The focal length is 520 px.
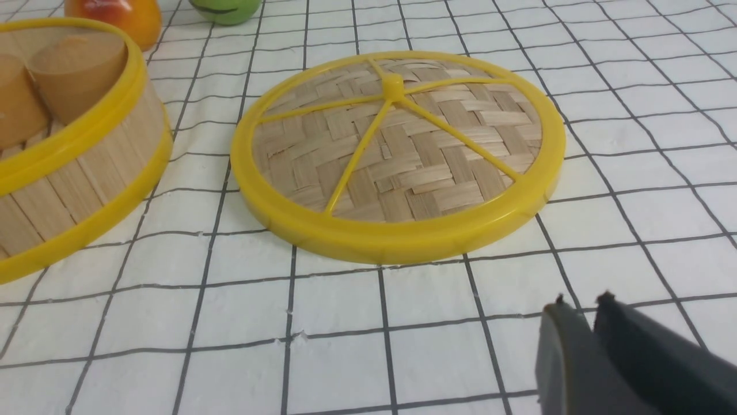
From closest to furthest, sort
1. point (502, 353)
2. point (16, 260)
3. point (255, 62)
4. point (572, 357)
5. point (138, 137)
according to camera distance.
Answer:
point (572, 357) < point (502, 353) < point (16, 260) < point (138, 137) < point (255, 62)

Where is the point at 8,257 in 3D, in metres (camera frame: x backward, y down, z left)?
(-0.295, 0.023, 0.209)

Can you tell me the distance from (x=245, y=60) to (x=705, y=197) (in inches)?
15.24

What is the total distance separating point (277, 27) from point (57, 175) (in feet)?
1.008

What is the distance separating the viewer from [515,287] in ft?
0.903

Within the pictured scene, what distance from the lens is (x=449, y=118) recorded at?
337 mm

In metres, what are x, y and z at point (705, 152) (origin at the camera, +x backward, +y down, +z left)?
(-0.346, -0.043, -0.214)

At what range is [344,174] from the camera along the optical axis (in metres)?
0.310

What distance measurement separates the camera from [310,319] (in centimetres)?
26.9

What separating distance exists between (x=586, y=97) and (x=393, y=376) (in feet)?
0.907

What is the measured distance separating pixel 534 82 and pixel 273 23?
0.915 ft

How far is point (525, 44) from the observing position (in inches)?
18.60

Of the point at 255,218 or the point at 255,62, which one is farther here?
the point at 255,62

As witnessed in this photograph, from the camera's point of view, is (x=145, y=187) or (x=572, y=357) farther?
(x=145, y=187)

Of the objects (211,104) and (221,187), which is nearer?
(221,187)

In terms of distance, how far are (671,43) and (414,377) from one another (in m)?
0.388

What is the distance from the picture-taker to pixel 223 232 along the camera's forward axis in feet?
1.052

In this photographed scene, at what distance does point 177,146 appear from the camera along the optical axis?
1.286 feet

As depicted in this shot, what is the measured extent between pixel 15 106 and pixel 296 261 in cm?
22.3

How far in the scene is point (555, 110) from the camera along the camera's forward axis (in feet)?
1.182

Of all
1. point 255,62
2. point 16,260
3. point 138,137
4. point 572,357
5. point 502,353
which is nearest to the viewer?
point 572,357

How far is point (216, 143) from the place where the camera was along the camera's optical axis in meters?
0.390

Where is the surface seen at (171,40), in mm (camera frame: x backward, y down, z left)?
(-529, -178, 210)
